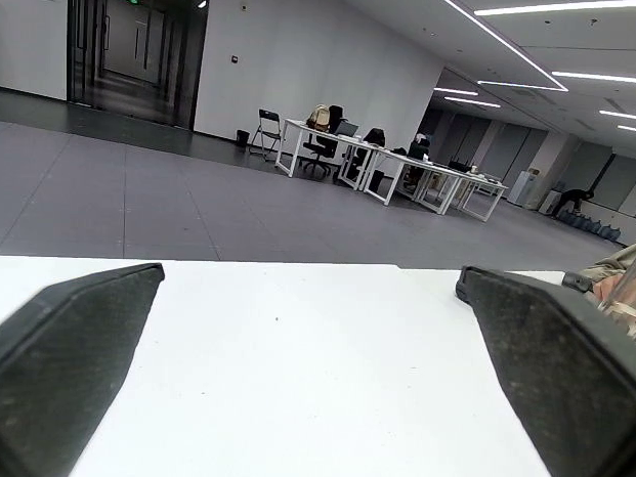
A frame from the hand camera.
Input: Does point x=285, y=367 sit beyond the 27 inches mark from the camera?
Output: no
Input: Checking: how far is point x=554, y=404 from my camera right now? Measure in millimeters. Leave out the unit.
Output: 61
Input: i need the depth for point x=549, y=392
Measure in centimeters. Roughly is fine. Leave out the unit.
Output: 6
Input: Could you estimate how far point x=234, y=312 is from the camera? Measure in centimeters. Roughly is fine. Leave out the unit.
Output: 33
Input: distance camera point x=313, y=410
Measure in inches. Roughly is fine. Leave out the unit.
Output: 10
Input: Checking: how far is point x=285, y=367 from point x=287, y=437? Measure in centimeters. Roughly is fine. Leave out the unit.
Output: 7
